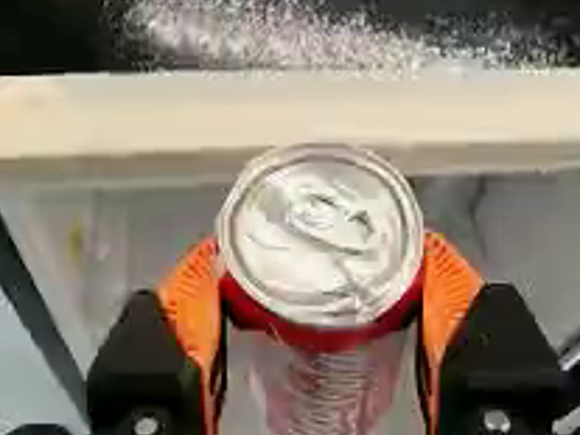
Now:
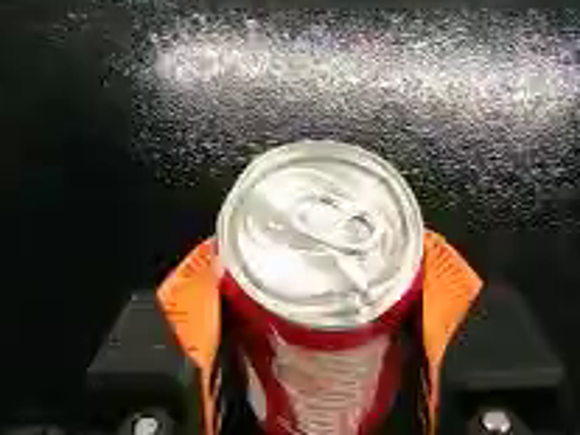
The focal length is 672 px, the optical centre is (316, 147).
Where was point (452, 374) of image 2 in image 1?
on the gripper
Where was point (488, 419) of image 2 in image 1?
on the gripper
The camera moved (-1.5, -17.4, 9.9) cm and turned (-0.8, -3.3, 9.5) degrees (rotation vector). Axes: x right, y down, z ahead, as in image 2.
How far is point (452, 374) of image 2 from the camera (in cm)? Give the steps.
Match in image 1: it moves with the camera, so can't triangulate
Depth ≈ 13.6 cm
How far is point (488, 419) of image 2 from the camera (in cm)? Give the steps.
Match in image 1: it moves with the camera, so can't triangulate
Depth ≈ 12.7 cm
